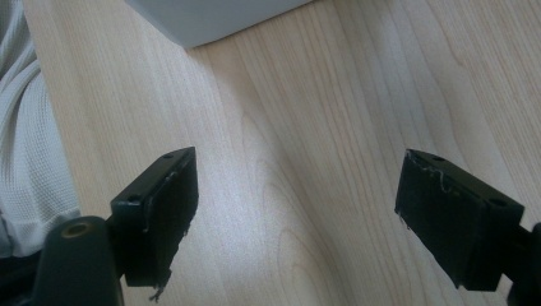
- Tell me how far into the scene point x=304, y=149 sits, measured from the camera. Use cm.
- Maybe 16.3 cm.
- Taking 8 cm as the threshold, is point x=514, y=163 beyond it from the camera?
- Yep
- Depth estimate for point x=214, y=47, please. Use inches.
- About 6.8 in from the camera.
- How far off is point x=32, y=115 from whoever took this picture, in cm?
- 22.0 cm or so.
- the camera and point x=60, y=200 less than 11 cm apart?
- Nope
